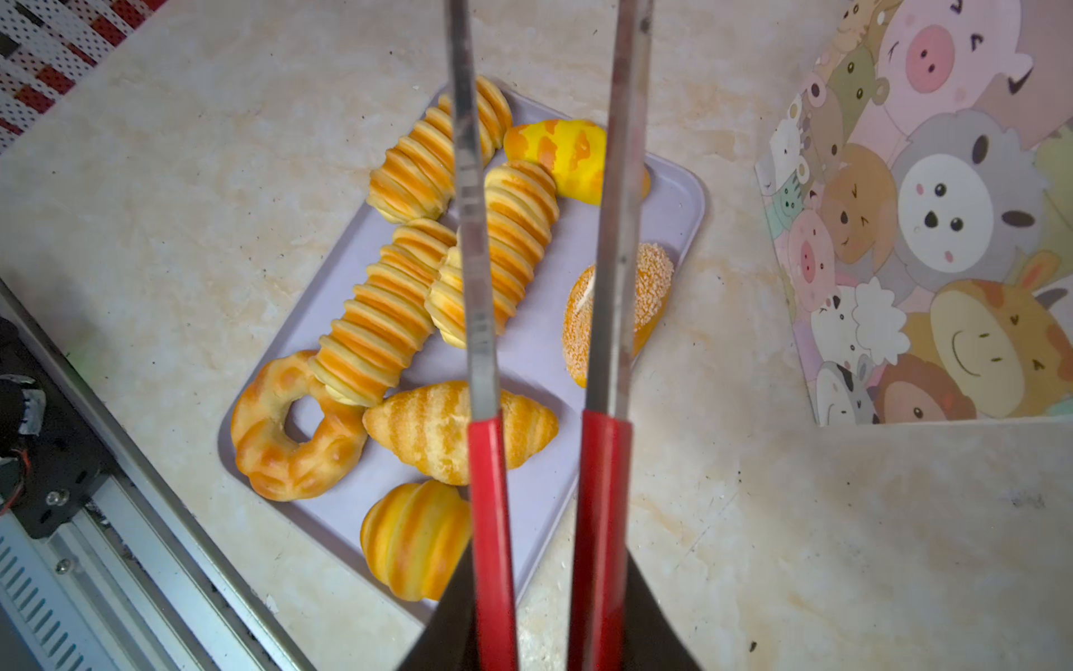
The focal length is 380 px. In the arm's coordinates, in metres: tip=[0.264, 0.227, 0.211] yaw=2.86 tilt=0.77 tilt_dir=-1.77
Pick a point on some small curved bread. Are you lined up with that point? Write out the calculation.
Small curved bread: at (419, 523)
Going straight down, the gripper lands at: (539, 542)
Error right in the image ≈ -0.088 m
Error up in the image ≈ -0.019 m, after correcting for the viewing angle (in raw pixels, the point is above the landing spot)
Image right, in the arm's axes = (cos(yaw), sin(yaw)) = (cos(2.86), sin(2.86)) = (-0.961, 0.278)
Image up, in the arm's axes = (-sin(yaw), cos(yaw)) = (-0.278, -0.961)
Move = error right × image right + error up × image up = -0.088 × (-0.961, 0.278) + (-0.019) × (-0.278, -0.961) = (0.090, -0.006) m
New position = tip + move = (0.264, 0.227) + (0.090, -0.006) = (0.354, 0.221) m
Length of the move = √(0.090² + (-0.006)²) = 0.090 m
Lined up (within 0.02 m)? 0.090 ≥ 0.02, so no
